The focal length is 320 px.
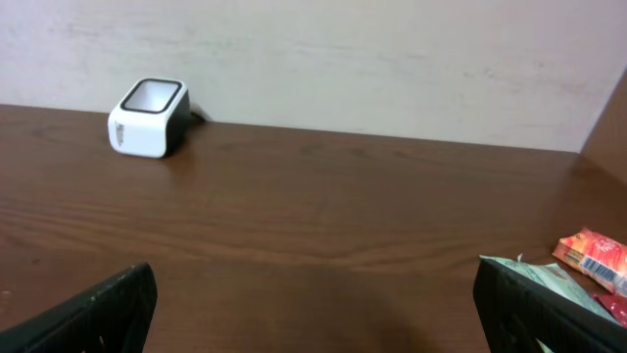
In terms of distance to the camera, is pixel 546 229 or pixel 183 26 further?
pixel 183 26

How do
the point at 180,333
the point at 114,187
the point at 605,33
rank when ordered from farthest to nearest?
the point at 605,33 → the point at 114,187 → the point at 180,333

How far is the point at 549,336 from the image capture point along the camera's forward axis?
6.8cm

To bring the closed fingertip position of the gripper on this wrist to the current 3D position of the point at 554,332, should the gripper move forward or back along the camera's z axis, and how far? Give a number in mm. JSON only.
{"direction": "back", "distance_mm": 28}

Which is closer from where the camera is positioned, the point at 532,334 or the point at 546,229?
the point at 532,334

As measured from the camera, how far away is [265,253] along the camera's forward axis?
334 millimetres

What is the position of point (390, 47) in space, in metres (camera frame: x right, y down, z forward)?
(0.138, -0.220, 0.547)

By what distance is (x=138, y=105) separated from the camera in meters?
0.467

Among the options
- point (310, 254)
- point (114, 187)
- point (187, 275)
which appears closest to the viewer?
point (187, 275)

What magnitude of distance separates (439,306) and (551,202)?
0.305 meters

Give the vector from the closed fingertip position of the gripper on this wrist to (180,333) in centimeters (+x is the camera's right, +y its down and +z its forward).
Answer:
(-10.3, 9.2, 15.7)

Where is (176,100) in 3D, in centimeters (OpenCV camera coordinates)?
(-20.4, -11.4, 48.4)

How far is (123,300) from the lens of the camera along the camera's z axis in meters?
0.078

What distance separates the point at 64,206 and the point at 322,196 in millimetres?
313

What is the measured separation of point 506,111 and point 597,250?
0.337m

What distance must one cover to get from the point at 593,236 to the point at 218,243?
412 millimetres

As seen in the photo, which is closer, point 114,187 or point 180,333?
point 180,333

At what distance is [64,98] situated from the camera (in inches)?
23.47

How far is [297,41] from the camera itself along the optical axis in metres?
0.544

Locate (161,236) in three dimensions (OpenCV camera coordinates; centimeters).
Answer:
(-16.1, 6.6, 34.1)

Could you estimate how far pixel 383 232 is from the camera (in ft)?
1.242

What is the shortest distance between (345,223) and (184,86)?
33.8cm

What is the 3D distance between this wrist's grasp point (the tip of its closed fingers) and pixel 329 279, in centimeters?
22.6

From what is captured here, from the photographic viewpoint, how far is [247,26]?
533 mm

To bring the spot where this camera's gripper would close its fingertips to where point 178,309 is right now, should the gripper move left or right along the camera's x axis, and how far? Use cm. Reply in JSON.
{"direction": "left", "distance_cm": 11.2}

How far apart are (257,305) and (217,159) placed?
0.896 feet

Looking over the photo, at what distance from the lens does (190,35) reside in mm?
540
